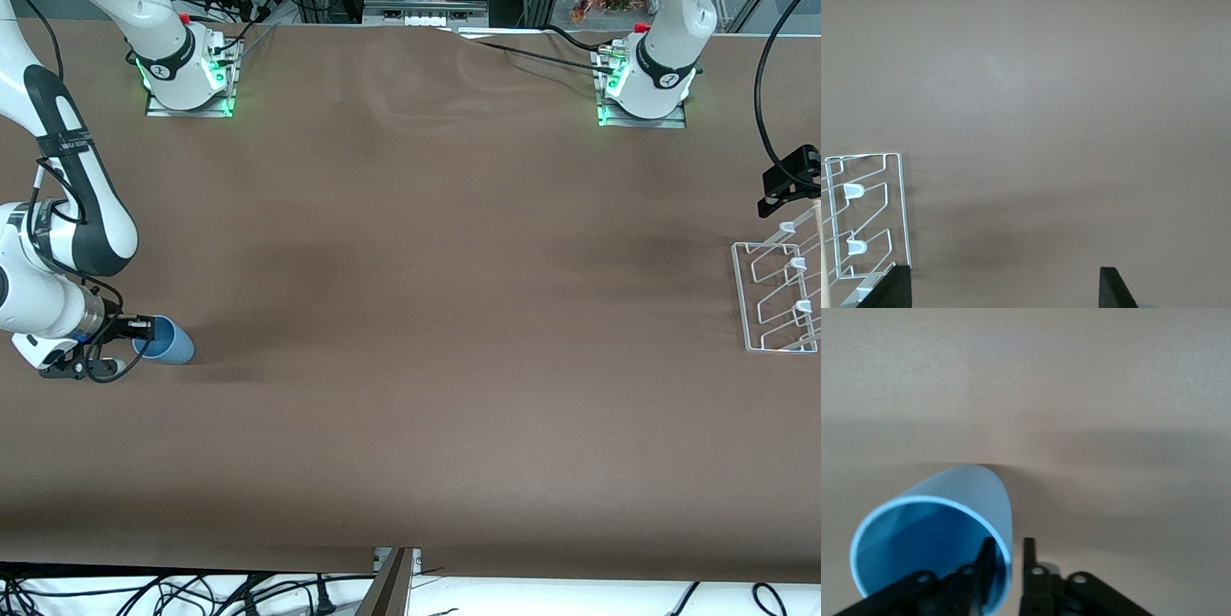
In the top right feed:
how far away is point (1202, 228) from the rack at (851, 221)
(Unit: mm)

680

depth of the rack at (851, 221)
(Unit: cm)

59.3

